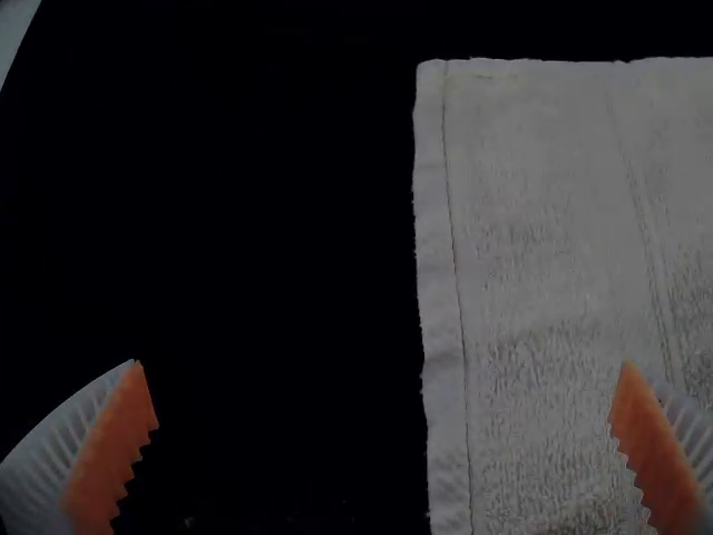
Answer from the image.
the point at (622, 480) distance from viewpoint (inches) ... 7
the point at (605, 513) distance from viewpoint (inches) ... 7
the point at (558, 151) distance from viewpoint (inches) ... 9
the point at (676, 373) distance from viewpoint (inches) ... 7
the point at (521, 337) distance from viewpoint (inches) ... 8
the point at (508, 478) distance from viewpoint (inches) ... 7
